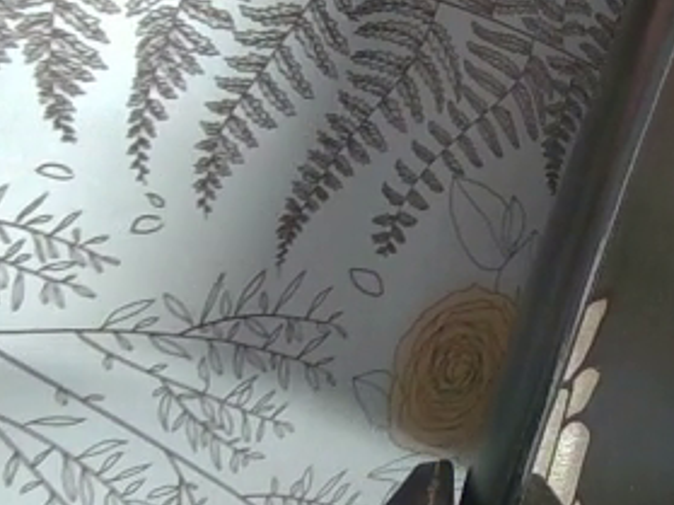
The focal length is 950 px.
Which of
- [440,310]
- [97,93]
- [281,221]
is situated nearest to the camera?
[97,93]

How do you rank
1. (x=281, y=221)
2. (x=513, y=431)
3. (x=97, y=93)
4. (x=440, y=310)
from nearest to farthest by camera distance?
(x=513, y=431) → (x=97, y=93) → (x=281, y=221) → (x=440, y=310)

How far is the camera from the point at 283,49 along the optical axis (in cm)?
17.0

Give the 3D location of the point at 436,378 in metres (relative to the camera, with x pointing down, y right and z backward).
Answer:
(0.028, 0.022, -0.208)

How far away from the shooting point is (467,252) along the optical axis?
203mm

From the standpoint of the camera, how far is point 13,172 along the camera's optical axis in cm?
15.4

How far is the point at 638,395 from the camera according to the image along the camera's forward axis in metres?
0.193

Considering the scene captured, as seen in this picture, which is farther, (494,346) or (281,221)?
(494,346)

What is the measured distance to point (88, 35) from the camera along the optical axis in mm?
154

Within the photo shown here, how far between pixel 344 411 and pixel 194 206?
0.182 ft

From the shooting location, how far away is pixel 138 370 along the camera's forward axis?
17.3 cm

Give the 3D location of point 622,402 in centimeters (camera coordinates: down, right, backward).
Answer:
(3.1, 5.9, -18.9)

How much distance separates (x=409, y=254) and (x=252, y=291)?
35 millimetres

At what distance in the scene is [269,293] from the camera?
18.2 cm

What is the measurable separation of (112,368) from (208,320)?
0.019m

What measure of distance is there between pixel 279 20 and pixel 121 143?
0.033m

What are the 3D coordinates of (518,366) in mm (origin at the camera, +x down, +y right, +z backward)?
(15, 23, -121)

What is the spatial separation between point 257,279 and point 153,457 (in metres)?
0.038

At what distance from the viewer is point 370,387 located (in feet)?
0.656

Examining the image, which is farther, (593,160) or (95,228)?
(95,228)

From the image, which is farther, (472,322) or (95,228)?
(472,322)

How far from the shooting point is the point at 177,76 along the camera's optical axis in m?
0.162
